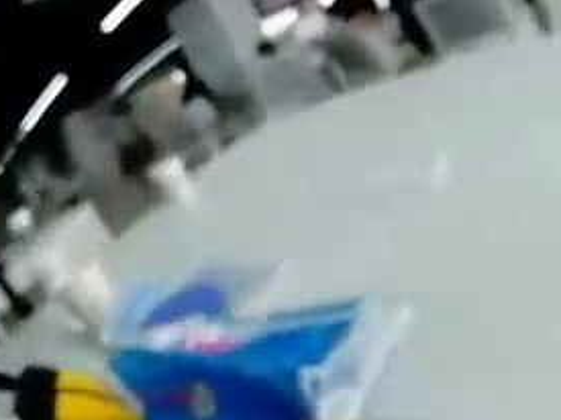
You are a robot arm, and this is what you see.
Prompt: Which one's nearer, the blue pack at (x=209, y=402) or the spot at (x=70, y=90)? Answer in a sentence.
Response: Of the blue pack at (x=209, y=402) and the spot at (x=70, y=90), the shallower in depth is the blue pack at (x=209, y=402).

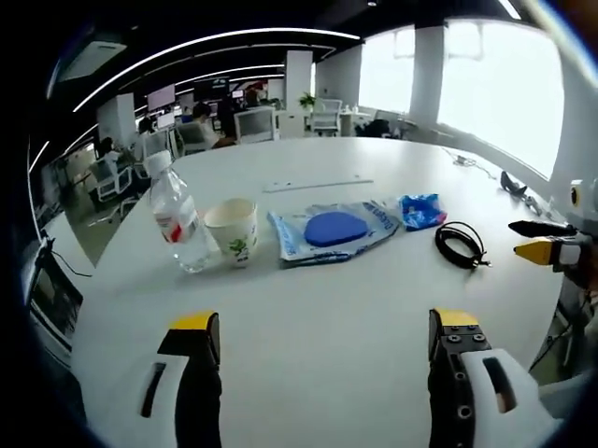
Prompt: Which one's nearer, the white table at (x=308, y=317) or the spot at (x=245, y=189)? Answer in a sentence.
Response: Of the white table at (x=308, y=317) and the spot at (x=245, y=189), the shallower in depth is the white table at (x=308, y=317).

